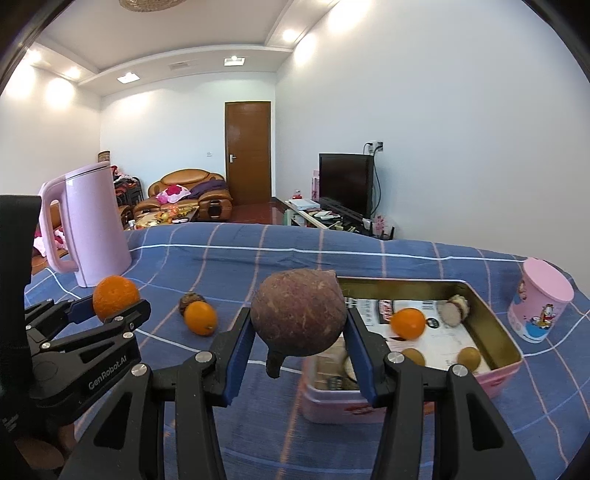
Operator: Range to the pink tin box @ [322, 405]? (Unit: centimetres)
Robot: approximately 12.6 cm
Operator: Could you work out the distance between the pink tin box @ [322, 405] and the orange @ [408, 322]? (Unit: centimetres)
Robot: approximately 13.3 cm
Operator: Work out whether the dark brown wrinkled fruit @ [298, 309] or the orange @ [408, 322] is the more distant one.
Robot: the orange
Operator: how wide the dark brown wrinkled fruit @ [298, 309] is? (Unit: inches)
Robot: approximately 1.6 in
